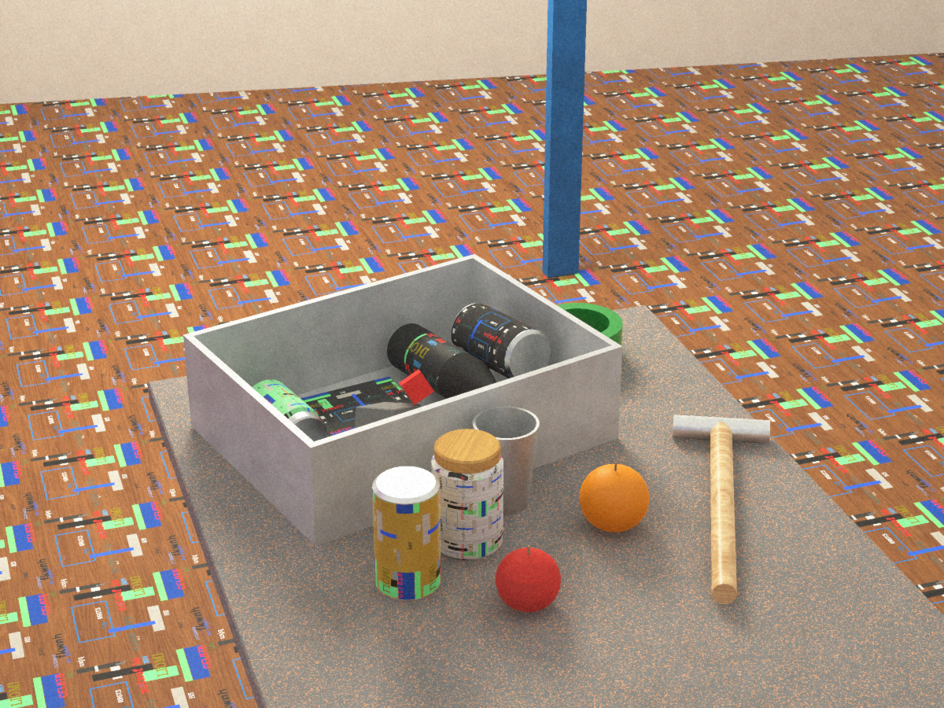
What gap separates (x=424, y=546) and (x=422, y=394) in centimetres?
30.4

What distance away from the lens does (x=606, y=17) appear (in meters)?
5.237

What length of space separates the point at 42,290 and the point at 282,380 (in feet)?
6.649

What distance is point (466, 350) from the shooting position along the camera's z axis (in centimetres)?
207.9

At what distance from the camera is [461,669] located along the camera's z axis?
5.383ft

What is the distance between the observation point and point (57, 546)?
3.046 m

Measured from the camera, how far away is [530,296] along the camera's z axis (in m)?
2.081

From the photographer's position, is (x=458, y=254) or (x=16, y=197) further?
(x=16, y=197)

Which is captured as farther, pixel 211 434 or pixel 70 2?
pixel 70 2

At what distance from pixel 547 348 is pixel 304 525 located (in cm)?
38.0

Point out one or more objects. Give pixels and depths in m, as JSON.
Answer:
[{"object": "cube", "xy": [416, 387], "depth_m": 1.973}, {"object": "hammer", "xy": [722, 488], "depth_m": 1.873}]

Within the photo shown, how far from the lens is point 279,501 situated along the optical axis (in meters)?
1.873

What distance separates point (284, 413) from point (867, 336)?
210.0 centimetres

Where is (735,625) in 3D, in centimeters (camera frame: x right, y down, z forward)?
(25.7, 26.5, 170.0)

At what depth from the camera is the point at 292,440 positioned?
5.909 feet

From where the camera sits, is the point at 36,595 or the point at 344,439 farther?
the point at 36,595

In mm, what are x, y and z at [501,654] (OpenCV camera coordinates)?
(28, 287, 1660)

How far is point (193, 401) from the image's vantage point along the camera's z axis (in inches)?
79.37
